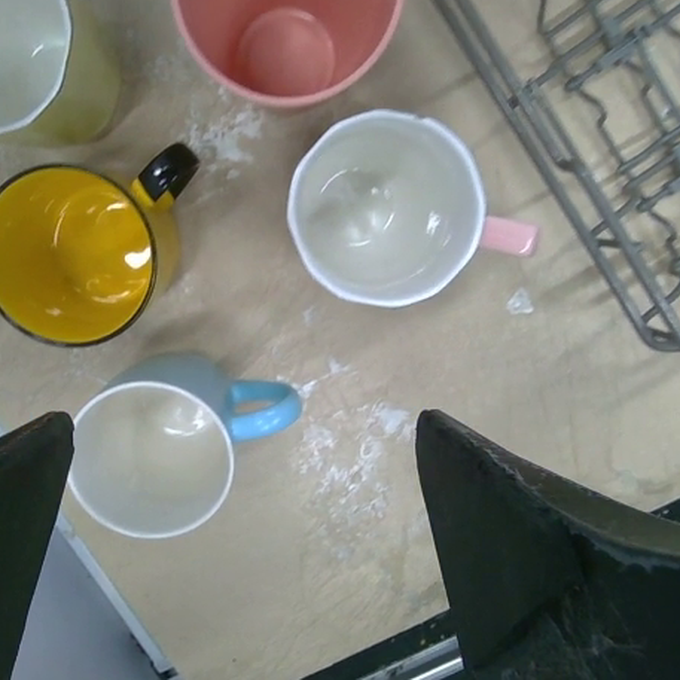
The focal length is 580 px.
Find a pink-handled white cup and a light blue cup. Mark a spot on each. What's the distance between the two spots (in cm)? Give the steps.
Pink-handled white cup: pixel (389, 219), depth ≈ 34.5 cm
Light blue cup: pixel (156, 435), depth ≈ 38.8 cm
Gap in the image plane ≈ 20.1 cm
Depth gap = 38.8 − 34.5 = 4.3 cm
Straight-line distance = √(gap in the image plane² + depth gap²) = √(20.1² + 4.3²) = 20.6 cm
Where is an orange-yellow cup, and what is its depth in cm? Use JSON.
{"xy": [78, 252], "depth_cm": 35.7}
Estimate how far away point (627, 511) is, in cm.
8.3
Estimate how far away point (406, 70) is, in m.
0.337
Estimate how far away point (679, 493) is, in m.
0.394
